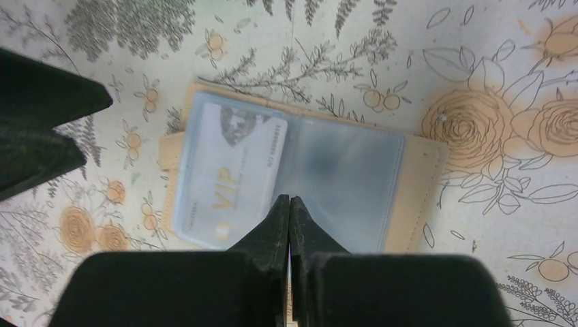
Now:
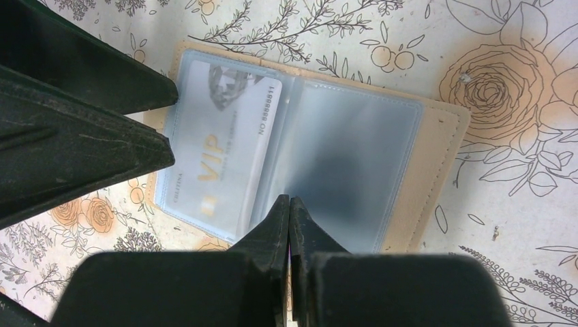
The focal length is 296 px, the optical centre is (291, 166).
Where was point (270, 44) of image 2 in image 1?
[275, 87]
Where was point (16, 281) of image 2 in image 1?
[24, 309]
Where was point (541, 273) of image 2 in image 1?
[512, 278]
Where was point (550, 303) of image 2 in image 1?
[521, 303]
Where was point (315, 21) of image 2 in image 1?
[314, 67]
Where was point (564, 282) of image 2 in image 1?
[530, 285]
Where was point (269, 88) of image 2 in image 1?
[276, 126]
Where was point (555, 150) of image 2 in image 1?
[517, 176]
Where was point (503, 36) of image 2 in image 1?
[470, 83]
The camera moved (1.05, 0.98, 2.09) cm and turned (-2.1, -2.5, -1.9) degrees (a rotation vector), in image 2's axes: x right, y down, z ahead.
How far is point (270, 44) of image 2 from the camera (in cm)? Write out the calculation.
Same point in image 1: (275, 87)
Lens distortion: small
Without the rotation = (275, 87) rotated by (2.1, 2.5, 1.9) degrees = (291, 75)
Disparity in y = 75 - 44 = 31 px
Pixels from centre = 75 - 166 = -91 px
Depth = (focal length * move down - pixels from centre * move ahead) / disparity = (296 * 0.98 - (-91) * 2.09) / 31 = (290.08 - (-190.19)) / 31 = 480.27 / 31 = 15.5 cm
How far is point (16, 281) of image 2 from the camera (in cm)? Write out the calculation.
Same point in image 1: (24, 309)
Lens distortion: small
Without the rotation = (24, 309) rotated by (2.1, 2.5, 1.9) degrees = (46, 283)
Disparity in x = 46 - 16 = 30 px
Pixels from centre = 46 - 291 = -245 px
Depth = (focal length * move right - pixels from centre * move ahead) / disparity = (296 * 1.05 - (-245) * 2.09) / 30 = (310.8 - (-512.05)) / 30 = 822.85 / 30 = 27.4 cm
